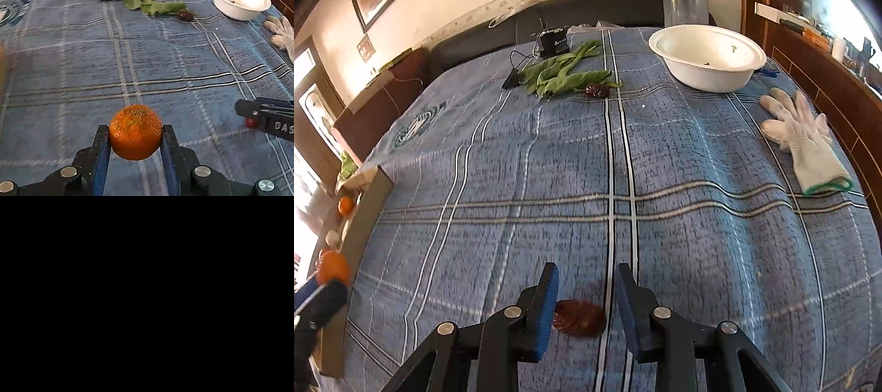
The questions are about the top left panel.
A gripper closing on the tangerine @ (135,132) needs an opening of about 1.1 inches.
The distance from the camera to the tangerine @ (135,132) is 4.2 inches.
